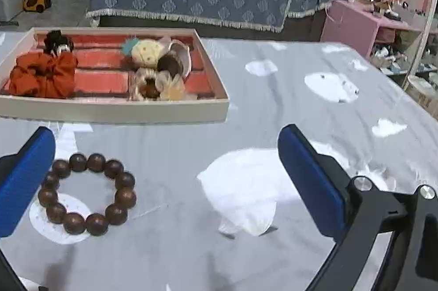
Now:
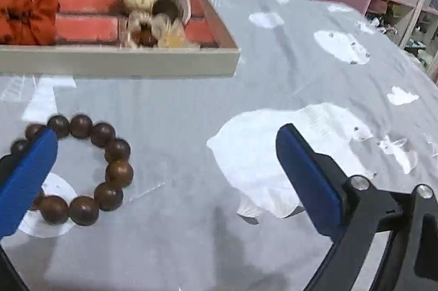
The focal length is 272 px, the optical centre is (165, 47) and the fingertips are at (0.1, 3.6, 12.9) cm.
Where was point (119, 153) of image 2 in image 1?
[126, 183]
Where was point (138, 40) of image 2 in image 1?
[144, 93]
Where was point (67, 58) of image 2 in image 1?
[85, 107]
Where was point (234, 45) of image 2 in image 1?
[225, 95]
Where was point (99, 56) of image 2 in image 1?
[111, 106]
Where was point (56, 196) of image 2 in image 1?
[75, 213]
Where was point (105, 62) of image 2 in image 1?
[116, 111]
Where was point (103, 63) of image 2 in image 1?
[115, 111]
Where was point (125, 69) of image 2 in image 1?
[133, 117]
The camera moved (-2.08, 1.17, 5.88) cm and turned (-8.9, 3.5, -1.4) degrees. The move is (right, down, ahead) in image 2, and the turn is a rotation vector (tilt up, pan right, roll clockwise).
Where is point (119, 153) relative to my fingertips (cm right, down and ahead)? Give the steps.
In image 1: (126, 183)
Lens distortion: too large to triangulate
Estimated depth ≈ 18.5 cm
Right of the camera ≈ -3.3 cm
Down from the camera ≈ 7.7 cm
From the fingertips = (right, down, depth) − fingertips = (-3.3, 7.7, 18.5) − (0.1, 3.6, 12.9) = (-3.4, 4.1, 5.6) cm
Between the fingers? no
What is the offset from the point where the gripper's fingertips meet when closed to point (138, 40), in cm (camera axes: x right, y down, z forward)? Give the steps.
In image 1: (144, 93)
Lens distortion: small
Corrected for the turn = (144, 93) rotated by (8.9, -3.5, 1.4) degrees = (127, 50)
Shift in x = 127 − 138 = -11 px
Pixels from centre = 127 − 165 = -38 px
Depth = (focal length × move right − pixels from centre × move ahead) ÷ shift = (272 × (-2.08) − (-38) × 5.88) ÷ (-11) = (-565.76 − (-223.44)) ÷ (-11) = -342.32 ÷ (-11) = 31.1 cm
Right of the camera = (x − centre x) × depth ÷ focal length = (138 − 165) × 31.1 ÷ 272 = -3.1 cm
Down from the camera = (y − centre y) × depth ÷ focal length = (40 − 47) × 31.1 ÷ 272 = -0.8 cm
From the fingertips = (right, down, depth) − fingertips = (-3.1, -0.8, 31.1) − (0.1, 3.6, 12.9) = (-3.2, -4.4, 18.2) cm
Between the fingers? no
